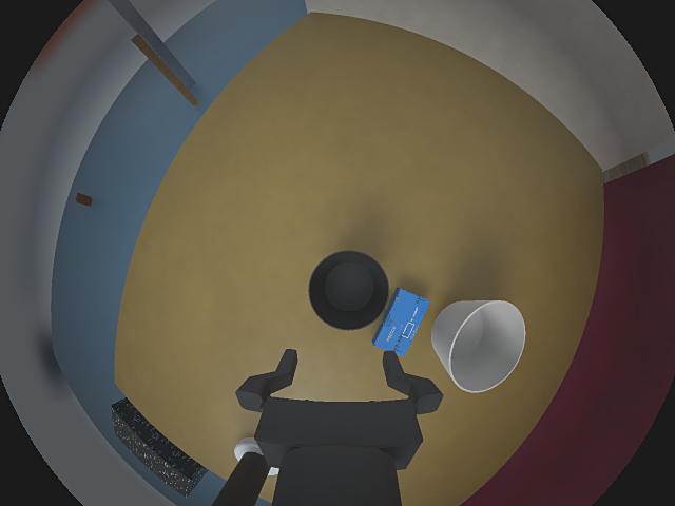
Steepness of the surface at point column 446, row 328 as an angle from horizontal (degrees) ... 83
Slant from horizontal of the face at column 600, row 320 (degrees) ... 90
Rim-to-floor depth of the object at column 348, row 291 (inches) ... 2.2
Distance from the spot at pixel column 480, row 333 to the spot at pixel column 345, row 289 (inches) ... 8.2
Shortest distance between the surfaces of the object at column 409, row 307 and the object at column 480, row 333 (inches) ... 0.9
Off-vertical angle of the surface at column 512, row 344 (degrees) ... 6
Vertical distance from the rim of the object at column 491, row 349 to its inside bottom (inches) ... 3.2
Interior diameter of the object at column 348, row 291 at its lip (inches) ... 3.1
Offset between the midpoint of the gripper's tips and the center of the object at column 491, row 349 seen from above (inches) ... 6.4
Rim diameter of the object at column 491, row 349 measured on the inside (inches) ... 4.0
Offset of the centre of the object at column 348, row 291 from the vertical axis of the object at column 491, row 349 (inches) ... 6.6
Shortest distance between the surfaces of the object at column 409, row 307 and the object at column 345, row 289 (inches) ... 0.9
